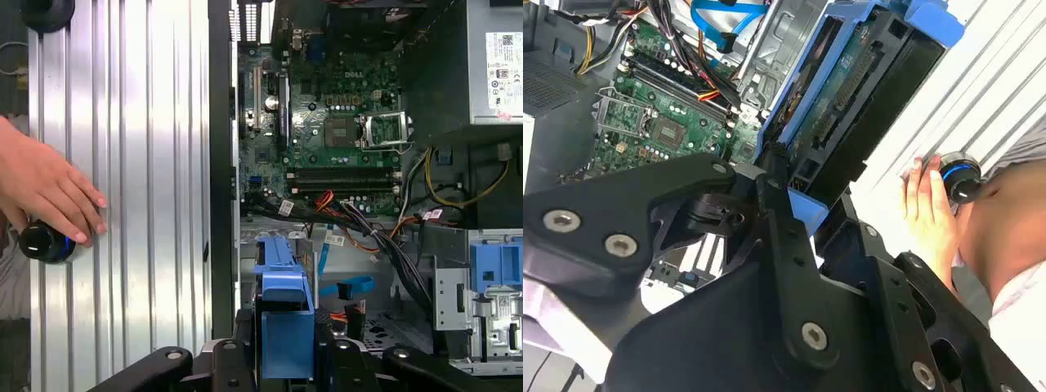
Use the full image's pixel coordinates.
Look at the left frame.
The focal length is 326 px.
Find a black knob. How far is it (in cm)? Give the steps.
Location: (40, 244)
Edge pixels: (36, 259), (55, 229)
Span in the image = sqrt((55 - 36)**2 + (259 - 229)**2) = 36 px
Actual span ~ 4.4 cm
Depth = focal length * actual span / span in the image = 326 * 4.4 / 36 = 39.8 cm
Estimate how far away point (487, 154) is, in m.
0.437
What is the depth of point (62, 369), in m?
0.467
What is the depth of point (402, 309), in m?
0.463
